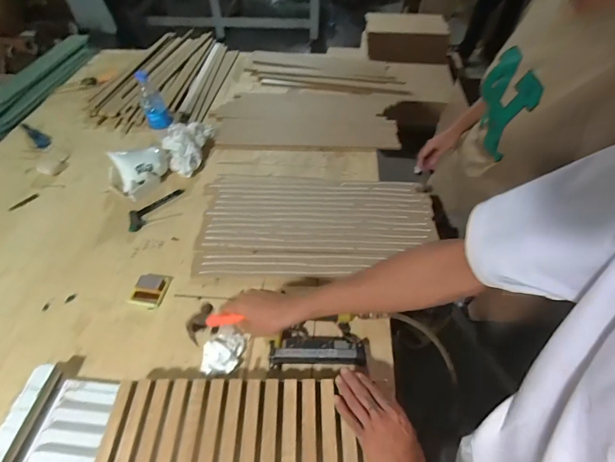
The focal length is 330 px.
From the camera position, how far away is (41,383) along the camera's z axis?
0.55 meters

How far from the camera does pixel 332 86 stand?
48.91 inches

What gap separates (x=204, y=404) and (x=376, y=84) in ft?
3.84

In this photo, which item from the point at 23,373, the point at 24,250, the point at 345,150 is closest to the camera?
the point at 23,373

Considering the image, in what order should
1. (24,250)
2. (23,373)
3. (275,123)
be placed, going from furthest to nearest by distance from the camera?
(275,123) → (24,250) → (23,373)

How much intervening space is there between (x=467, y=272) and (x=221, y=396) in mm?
415

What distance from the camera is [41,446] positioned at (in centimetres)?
52.7

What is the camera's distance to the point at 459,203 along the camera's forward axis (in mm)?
1010

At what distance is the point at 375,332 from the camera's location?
2.136 feet

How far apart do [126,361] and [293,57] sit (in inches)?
49.38

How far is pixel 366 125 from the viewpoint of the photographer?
1393mm

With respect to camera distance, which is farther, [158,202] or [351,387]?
[158,202]

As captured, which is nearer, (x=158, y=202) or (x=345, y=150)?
(x=158, y=202)

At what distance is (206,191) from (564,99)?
2.574 ft

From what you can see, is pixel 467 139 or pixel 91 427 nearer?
pixel 91 427

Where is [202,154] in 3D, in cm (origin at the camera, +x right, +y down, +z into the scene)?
(-31.8, -23.1, 99.4)

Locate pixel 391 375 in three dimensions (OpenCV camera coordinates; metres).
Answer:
(0.154, 0.265, 0.615)

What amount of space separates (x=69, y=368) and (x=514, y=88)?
97.9cm

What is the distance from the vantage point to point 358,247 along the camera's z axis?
2.564 feet

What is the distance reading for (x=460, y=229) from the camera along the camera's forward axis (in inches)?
40.61

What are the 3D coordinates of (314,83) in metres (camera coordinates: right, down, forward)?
(0.026, -0.560, 1.249)

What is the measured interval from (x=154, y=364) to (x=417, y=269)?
517 millimetres

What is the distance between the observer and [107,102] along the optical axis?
1.13 m
